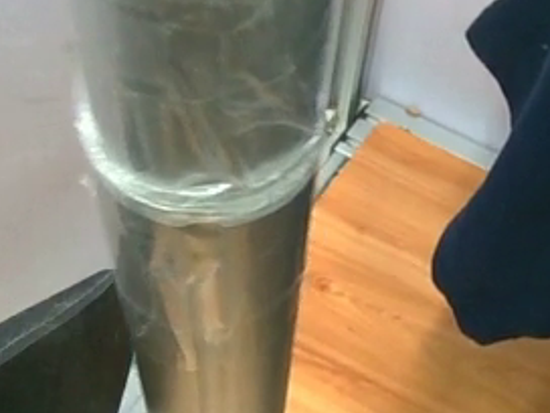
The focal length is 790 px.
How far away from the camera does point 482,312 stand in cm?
34.8

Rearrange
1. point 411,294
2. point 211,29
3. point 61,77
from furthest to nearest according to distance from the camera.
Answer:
point 411,294 → point 61,77 → point 211,29

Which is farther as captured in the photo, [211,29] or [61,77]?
[61,77]

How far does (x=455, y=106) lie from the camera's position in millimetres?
602

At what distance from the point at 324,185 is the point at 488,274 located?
0.813 feet

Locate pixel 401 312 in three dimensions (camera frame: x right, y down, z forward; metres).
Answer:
(0.080, 0.067, 0.494)

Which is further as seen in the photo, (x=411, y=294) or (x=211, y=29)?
(x=411, y=294)

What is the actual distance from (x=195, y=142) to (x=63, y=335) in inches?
2.09

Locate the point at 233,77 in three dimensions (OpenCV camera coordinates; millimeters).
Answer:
(-4, -12, 74)

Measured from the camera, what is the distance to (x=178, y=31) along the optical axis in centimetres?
6.9

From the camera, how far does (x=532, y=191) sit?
0.954 ft

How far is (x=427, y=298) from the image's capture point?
501mm

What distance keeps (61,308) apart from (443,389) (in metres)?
0.37

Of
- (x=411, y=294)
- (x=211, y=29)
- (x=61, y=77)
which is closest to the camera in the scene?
(x=211, y=29)

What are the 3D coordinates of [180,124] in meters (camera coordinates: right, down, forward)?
(-0.009, -0.008, 0.077)

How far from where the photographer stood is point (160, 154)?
8.0 cm

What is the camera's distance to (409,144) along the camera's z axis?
585mm

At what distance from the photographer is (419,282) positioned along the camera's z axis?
0.51 metres

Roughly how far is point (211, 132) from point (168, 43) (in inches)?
0.42

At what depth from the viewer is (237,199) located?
84mm

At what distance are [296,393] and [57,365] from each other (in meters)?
0.35

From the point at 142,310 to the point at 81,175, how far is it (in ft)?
0.95
